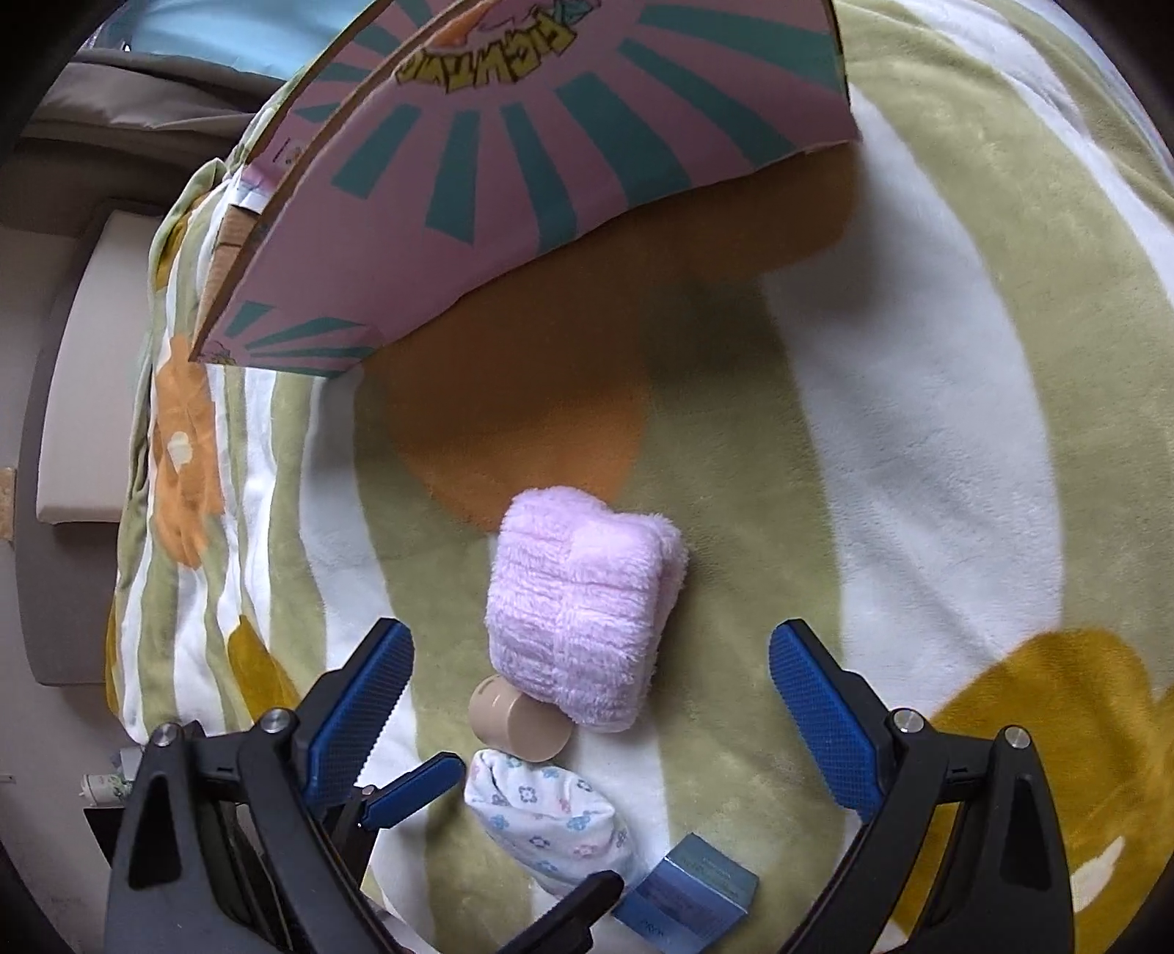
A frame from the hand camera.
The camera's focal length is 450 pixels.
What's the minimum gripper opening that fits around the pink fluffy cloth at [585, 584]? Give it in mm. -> Roughly 49 mm.
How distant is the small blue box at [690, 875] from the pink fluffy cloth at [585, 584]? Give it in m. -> 0.108 m or so.
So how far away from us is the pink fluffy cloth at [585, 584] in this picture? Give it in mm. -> 111 mm.
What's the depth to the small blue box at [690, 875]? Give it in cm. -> Depth: 10.6 cm.
